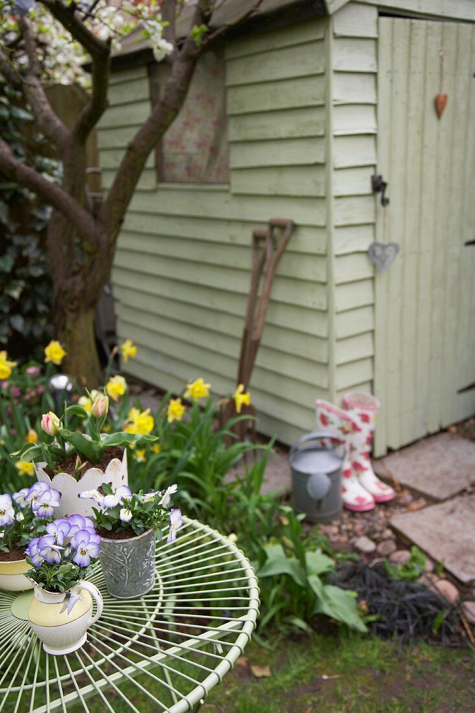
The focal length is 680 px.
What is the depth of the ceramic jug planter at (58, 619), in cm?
135.4
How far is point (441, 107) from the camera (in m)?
3.447
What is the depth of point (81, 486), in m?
1.615
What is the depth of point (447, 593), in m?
2.617
